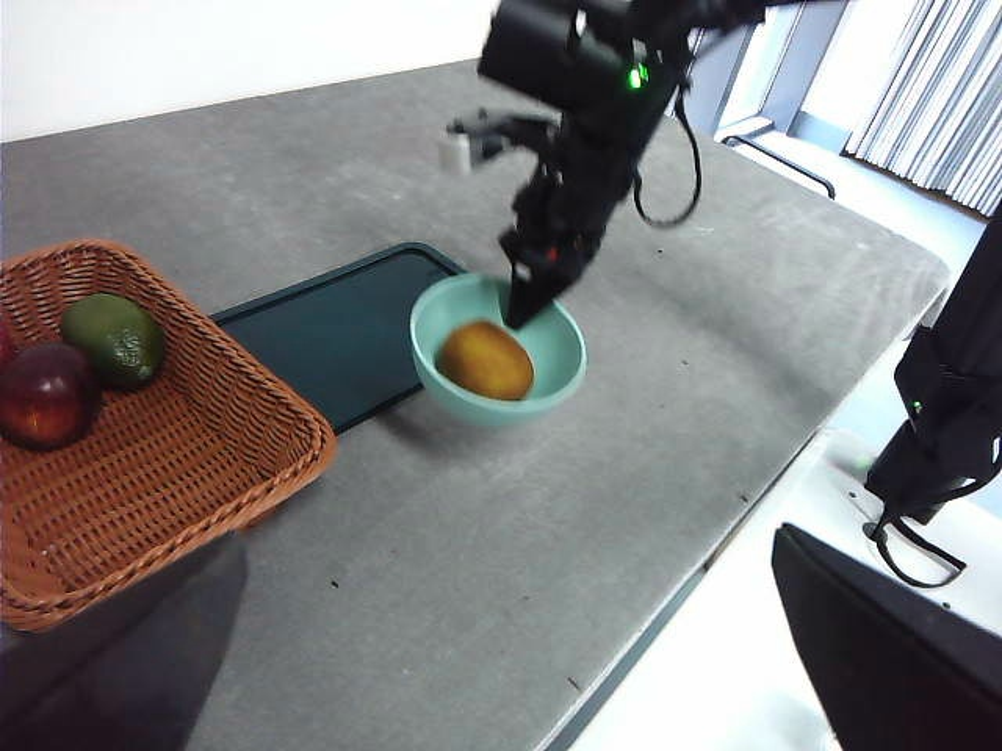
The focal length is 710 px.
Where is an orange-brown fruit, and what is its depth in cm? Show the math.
Pixel: (486, 362)
Edges: (449, 338), (529, 386)
Apparent span = sqrt((529 - 449)**2 + (386 - 338)**2) = 93 px
True span ~ 7.0 cm
Distance = focal length * true span / apparent span = 710 * 7.0 / 93 = 53.4 cm
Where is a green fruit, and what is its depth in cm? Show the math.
Pixel: (111, 338)
Edges: (83, 299), (153, 379)
Apparent span = sqrt((153 - 83)**2 + (379 - 299)**2) = 106 px
True span ~ 7.4 cm
Distance = focal length * true span / apparent span = 710 * 7.4 / 106 = 49.6 cm
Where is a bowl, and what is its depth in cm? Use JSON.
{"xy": [539, 398], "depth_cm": 51.7}
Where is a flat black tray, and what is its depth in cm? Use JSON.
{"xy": [338, 329], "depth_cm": 61.6}
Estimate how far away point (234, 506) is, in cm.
39.9
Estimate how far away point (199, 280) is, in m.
0.633
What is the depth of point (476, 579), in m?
0.466
